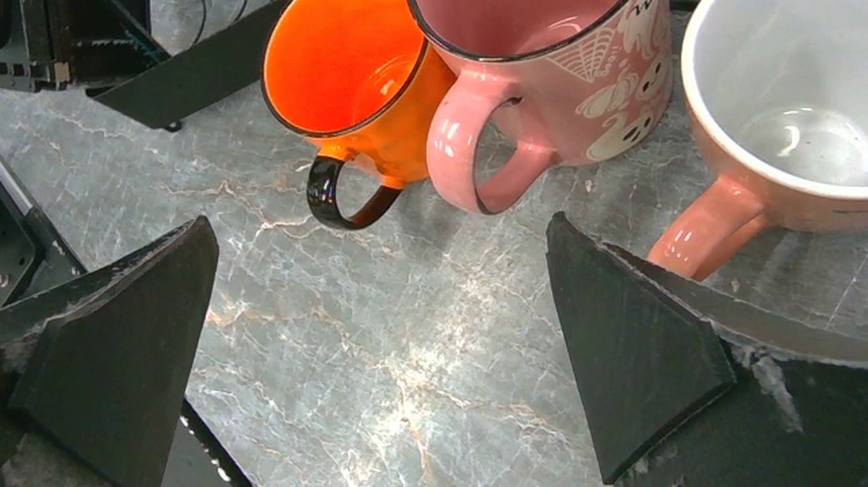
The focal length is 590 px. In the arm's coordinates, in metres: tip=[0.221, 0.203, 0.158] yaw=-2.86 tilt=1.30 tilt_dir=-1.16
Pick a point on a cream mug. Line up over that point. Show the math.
Cream mug: pixel (821, 66)
Spot straight below the gripper: (522, 307)
Gap right in the picture ≈ 0.129 m
Gap up in the picture ≈ 0.074 m
Picture right, in the arm's axes = (cos(yaw), sin(yaw)) = (cos(-2.86), sin(-2.86)) = (-0.961, -0.278)
Picture up, in the arm's axes = (-sin(yaw), cos(yaw)) = (0.278, -0.961)
Move = gap right · picture right + gap up · picture up = 0.129 · (-0.961, -0.278) + 0.074 · (0.278, -0.961) = (-0.103, -0.107) m
Goal = tip + move = (0.221, 0.203) + (-0.103, -0.107) = (0.118, 0.096) m
Length of the move = √((-0.103)² + (-0.107)²) = 0.149 m
Lined up before the move (within 0.02 m)? 0.149 ≥ 0.02, so no
